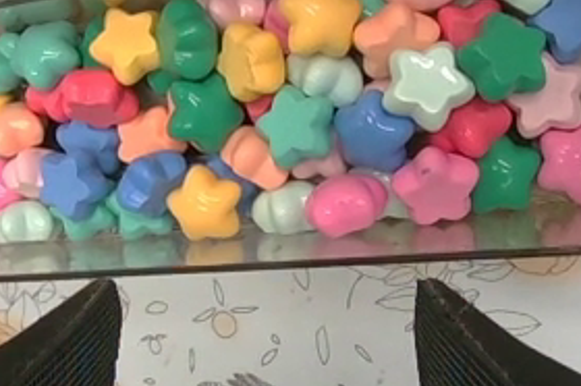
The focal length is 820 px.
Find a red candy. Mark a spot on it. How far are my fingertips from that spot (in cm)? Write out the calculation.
Where the fingertips would meet: at (264, 297), depth ~ 14.9 cm
Red candy: at (482, 121), depth ~ 22.3 cm
Forward = object depth - fingertip depth = 22.3 - 14.9 = 7.4 cm
Right of the fingertips ~ 5.9 cm
Down from the fingertips ~ -3.8 cm
Total distance = sqrt(forward**2 + right**2 + down**2) = sqrt(7.4**2 + 5.9**2 + (-3.8)**2) = 10.2 cm
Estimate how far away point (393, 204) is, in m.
0.235
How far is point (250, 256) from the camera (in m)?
0.219
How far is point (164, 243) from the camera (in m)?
0.248
